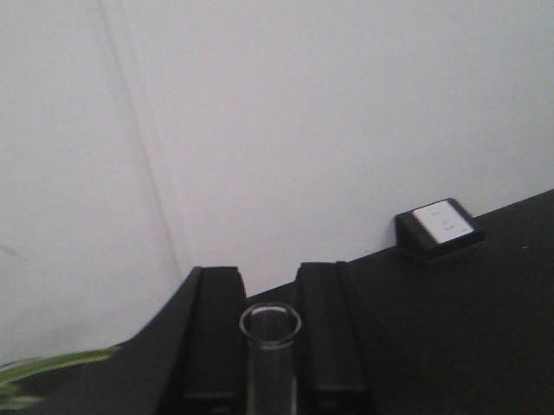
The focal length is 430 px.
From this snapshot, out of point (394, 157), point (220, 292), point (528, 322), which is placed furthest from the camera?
point (394, 157)

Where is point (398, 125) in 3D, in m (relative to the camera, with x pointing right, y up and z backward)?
(0.253, 0.124, -0.831)

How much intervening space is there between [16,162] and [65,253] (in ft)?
0.501

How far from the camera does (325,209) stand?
2.668ft

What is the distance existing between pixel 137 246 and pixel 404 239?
517mm

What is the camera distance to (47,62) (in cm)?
58.5

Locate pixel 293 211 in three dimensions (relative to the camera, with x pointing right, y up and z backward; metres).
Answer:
(0.046, -0.041, -0.787)

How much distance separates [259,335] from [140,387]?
0.105 feet

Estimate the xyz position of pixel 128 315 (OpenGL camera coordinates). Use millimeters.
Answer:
(-233, -210, -716)

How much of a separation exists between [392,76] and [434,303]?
0.412 metres

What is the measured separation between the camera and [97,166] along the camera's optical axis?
0.640 metres

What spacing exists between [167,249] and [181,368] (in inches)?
25.76

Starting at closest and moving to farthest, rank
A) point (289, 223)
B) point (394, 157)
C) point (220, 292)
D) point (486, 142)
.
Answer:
point (220, 292), point (289, 223), point (394, 157), point (486, 142)

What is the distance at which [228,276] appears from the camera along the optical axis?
11.4 cm

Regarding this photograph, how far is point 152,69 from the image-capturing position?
25.12 inches

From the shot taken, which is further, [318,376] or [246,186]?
[246,186]

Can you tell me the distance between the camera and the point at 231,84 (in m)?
0.688

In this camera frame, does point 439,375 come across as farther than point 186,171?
No

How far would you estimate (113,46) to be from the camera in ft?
2.005

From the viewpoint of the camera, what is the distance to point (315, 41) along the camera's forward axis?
726mm

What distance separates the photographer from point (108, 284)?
2.264 ft

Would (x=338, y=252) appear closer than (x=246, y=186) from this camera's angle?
No

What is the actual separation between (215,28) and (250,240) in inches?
14.22
